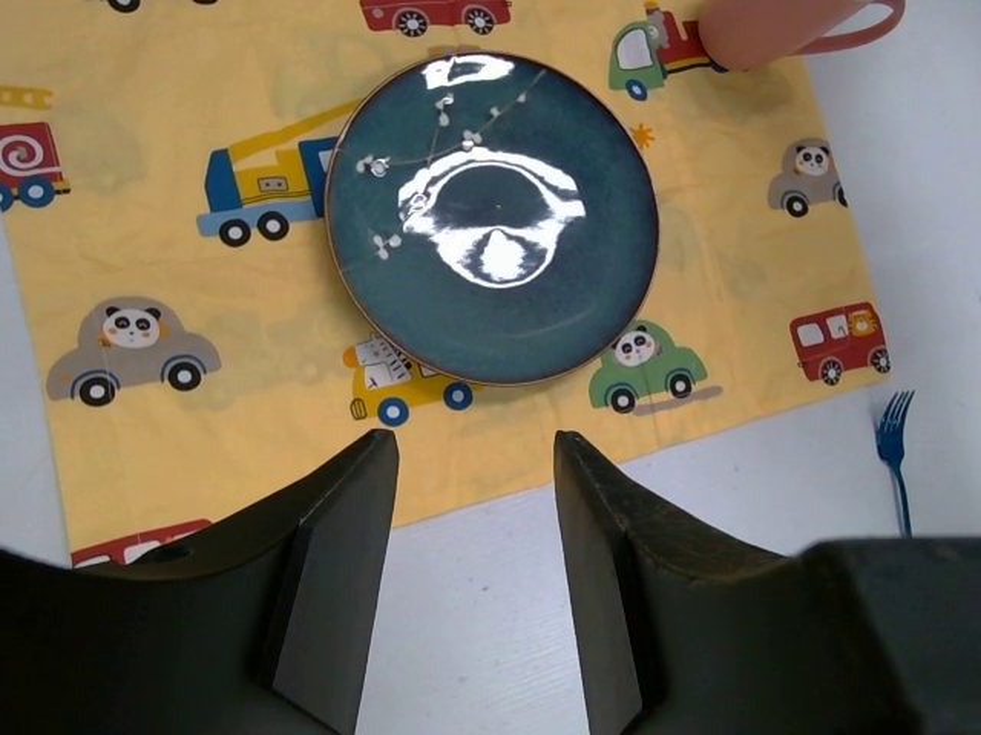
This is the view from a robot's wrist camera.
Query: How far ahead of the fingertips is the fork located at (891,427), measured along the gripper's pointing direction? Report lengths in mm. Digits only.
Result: 173
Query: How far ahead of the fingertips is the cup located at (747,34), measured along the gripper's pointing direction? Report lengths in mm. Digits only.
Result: 365
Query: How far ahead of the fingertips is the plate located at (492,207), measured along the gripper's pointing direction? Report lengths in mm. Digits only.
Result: 253
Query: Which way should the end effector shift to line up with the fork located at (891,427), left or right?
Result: right
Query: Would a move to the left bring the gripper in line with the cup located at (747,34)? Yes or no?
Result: no
